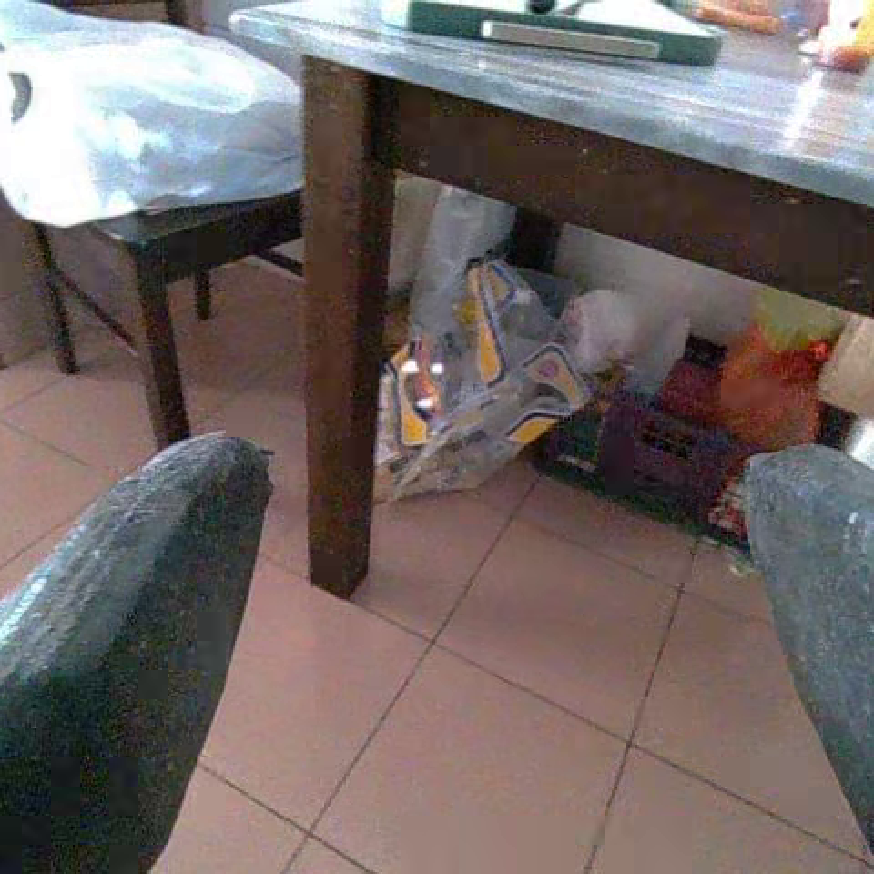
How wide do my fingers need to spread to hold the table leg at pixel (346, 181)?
7.4 cm
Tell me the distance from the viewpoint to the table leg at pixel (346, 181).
61.6 cm
